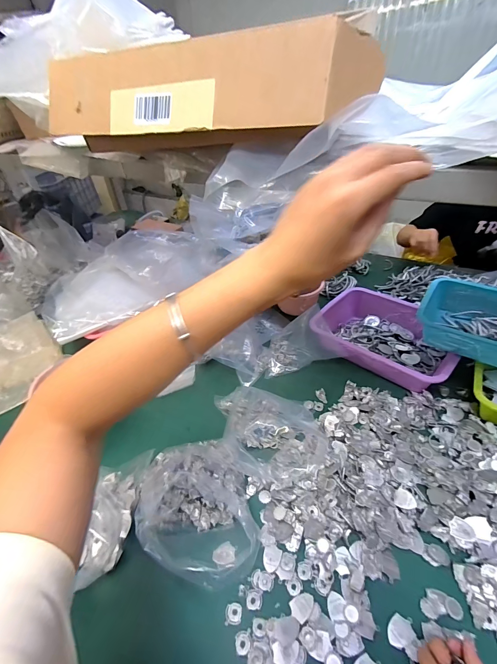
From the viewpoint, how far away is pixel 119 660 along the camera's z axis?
39.2 centimetres

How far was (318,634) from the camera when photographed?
0.379 meters

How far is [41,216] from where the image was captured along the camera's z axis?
96.8cm

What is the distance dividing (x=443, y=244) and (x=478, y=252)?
39.3cm

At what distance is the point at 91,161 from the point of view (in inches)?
21.28

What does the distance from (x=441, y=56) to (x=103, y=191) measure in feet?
8.541

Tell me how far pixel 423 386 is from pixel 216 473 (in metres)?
0.438

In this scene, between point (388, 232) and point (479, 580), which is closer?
point (479, 580)

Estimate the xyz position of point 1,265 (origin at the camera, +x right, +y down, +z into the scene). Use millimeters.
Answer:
(-921, -246, 1157)

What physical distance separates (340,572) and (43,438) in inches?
16.81

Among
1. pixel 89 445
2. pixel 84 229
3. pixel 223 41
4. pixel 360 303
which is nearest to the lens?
pixel 89 445

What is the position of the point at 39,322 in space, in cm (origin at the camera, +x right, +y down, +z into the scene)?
(-59.0, -2.8, 87.5)

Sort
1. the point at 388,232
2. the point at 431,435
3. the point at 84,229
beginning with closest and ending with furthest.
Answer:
the point at 431,435 < the point at 84,229 < the point at 388,232

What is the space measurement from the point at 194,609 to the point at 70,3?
949mm

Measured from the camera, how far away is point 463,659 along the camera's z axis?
12.24 inches

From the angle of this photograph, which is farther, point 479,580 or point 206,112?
point 479,580

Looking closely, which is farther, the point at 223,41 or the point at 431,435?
the point at 431,435

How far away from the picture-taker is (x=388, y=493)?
0.479 meters

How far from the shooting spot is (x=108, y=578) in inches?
17.47

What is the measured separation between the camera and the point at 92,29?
0.504 metres

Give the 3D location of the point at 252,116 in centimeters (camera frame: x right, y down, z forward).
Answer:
(0.4, -21.4, 30.8)

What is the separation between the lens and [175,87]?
1.076 feet

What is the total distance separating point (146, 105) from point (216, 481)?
20.44 inches
